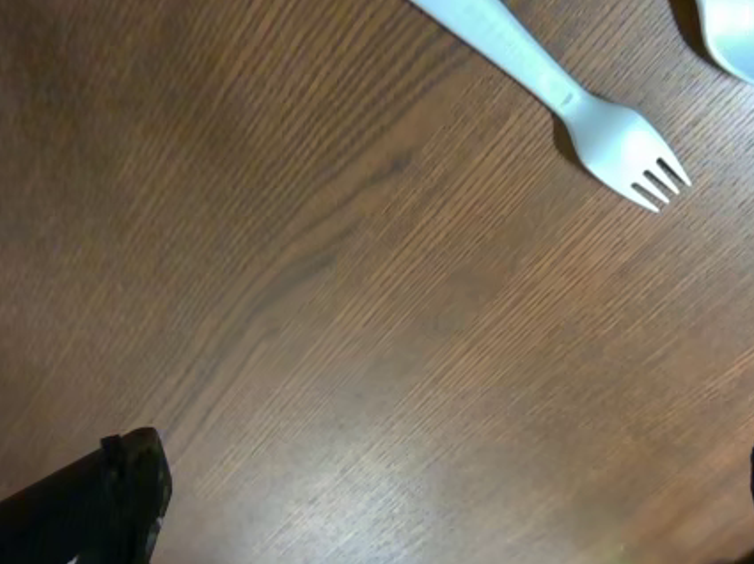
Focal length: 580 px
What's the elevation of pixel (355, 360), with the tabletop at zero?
About 0mm

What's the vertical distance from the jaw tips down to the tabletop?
About 137mm

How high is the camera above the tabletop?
About 204mm

